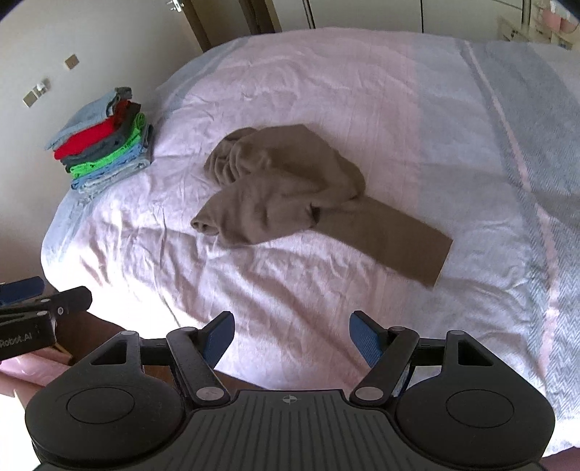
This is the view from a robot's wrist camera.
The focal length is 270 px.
Question: The surface at column 135, row 161 from the surface at column 193, row 424, distance?
Answer: Roughly 857 mm.

Question: The surface at column 172, row 276 from the surface at column 196, row 237, distance?
Answer: Roughly 94 mm.

Question: The surface at column 314, row 266 from the surface at column 224, row 277, distance?
Answer: Roughly 151 mm.

Question: In terms of distance to the camera, which is greater: the surface at column 193, row 424 or the surface at column 224, row 277?
Answer: The surface at column 224, row 277.

Question: Is the surface at column 135, row 161 or is the surface at column 237, row 176 the farther one from the camera?
Answer: The surface at column 135, row 161.

